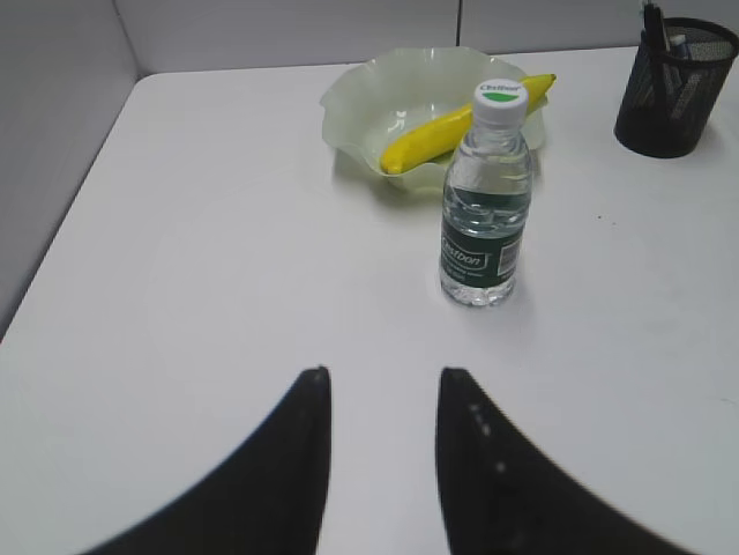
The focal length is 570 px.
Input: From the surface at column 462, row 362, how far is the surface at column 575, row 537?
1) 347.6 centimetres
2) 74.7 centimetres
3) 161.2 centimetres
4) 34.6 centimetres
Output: 4) 34.6 centimetres
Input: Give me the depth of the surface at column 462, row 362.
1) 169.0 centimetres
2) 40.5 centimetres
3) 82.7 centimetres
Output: 2) 40.5 centimetres
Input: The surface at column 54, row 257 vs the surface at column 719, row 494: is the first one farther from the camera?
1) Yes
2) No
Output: 1) Yes
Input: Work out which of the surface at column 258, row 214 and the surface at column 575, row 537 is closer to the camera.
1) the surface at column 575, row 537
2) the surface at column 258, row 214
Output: 1) the surface at column 575, row 537
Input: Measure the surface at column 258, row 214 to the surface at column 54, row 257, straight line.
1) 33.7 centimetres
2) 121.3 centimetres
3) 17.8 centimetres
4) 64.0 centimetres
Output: 3) 17.8 centimetres
